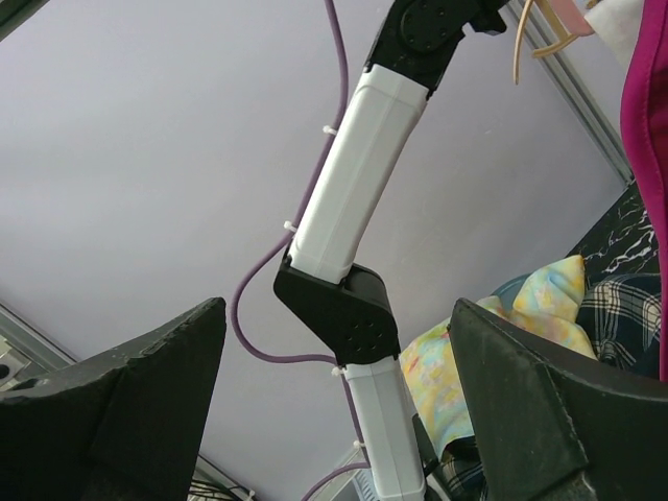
what depth is the point at (341, 133) at

33 cm

camera to the point at (357, 411) distance pls

42 cm

How far from the camera would you say the point at (310, 102) is?

72 cm

what is distance between the point at (341, 133) and the point at (124, 96)

51 cm

Checking: how far is the point at (446, 179) from my camera right now?

79 cm

Is distance camera to the point at (593, 444) smaller than 9 cm? (yes/no)

yes

